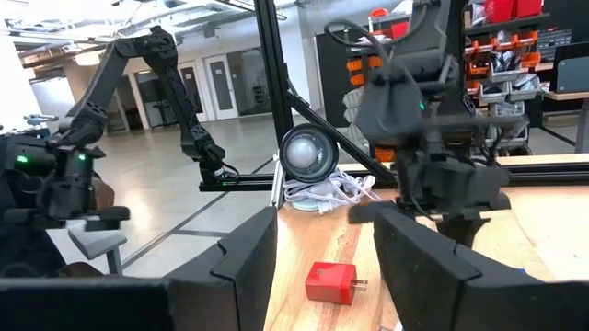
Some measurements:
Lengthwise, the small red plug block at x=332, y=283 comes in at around 78 mm.
